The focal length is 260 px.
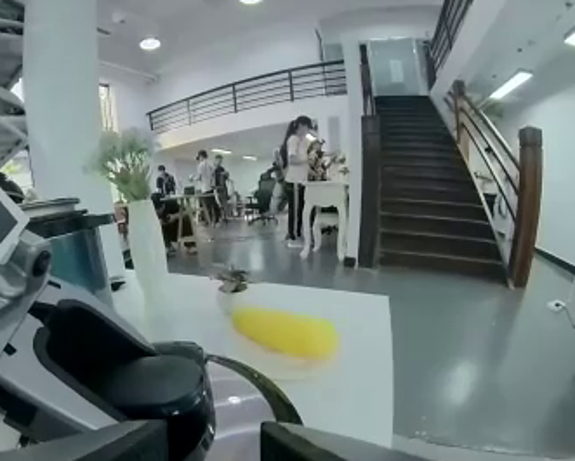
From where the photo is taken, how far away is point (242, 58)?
264.48 inches

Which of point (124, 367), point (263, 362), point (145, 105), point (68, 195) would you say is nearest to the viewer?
point (124, 367)

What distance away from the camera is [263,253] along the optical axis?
125.86 inches

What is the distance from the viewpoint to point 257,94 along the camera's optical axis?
6786mm

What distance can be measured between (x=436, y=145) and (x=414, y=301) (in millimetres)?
3127

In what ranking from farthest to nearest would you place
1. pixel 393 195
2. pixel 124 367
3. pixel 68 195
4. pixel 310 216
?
pixel 393 195
pixel 310 216
pixel 68 195
pixel 124 367

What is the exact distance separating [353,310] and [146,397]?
0.410 metres

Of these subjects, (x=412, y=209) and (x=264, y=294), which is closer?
(x=264, y=294)

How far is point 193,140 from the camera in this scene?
281.52 inches

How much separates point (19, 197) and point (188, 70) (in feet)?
25.400

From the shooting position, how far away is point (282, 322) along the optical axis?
0.330m

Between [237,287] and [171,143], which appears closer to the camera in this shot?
[237,287]

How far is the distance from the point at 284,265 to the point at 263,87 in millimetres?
5782

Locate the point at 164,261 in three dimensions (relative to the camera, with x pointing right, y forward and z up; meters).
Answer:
(-0.261, 0.518, -0.060)

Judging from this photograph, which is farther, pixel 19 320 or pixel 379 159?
pixel 379 159

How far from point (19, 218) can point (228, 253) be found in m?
3.228

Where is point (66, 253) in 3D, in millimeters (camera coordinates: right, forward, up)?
(-263, 246, -15)

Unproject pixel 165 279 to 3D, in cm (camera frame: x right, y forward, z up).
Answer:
(-26.2, 52.2, -10.0)

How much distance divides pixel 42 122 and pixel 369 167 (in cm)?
227.6

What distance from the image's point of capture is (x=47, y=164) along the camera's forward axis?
29.24 inches

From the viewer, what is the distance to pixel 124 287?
0.594m

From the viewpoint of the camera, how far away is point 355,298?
0.529 m

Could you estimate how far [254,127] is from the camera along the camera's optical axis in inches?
269.11
